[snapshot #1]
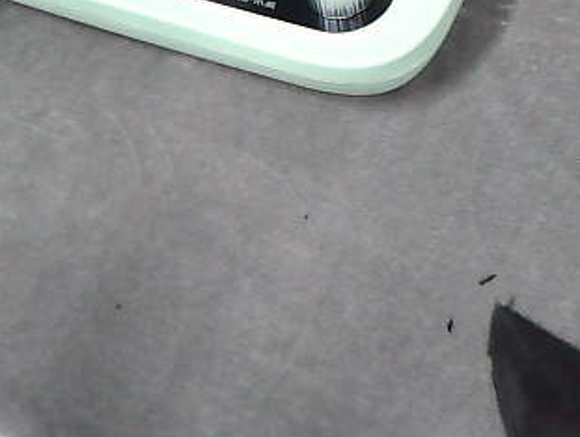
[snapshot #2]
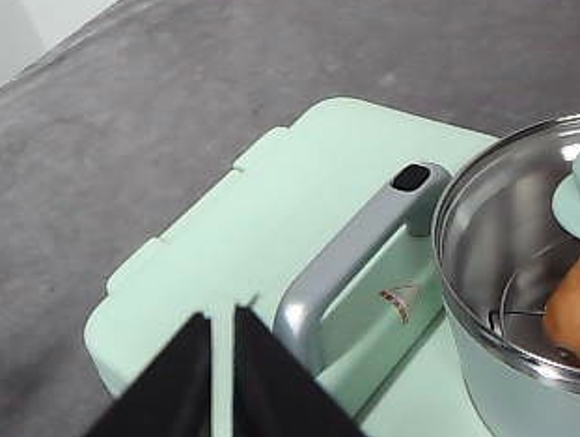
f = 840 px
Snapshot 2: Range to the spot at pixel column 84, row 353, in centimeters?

61.6 cm

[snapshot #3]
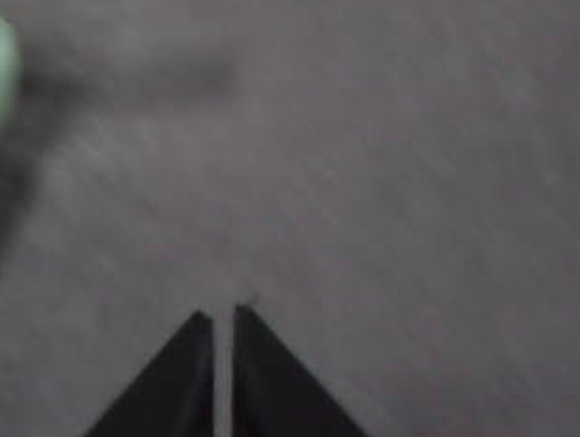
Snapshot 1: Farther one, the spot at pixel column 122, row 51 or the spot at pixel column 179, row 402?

The spot at pixel column 122, row 51

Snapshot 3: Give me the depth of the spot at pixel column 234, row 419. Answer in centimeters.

11.8 cm

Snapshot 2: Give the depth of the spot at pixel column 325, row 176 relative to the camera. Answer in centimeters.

54.7 cm

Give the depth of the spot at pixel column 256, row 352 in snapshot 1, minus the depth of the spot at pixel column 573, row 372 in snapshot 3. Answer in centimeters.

10.3 cm

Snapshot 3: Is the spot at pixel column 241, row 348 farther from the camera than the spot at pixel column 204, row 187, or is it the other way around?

The spot at pixel column 204, row 187

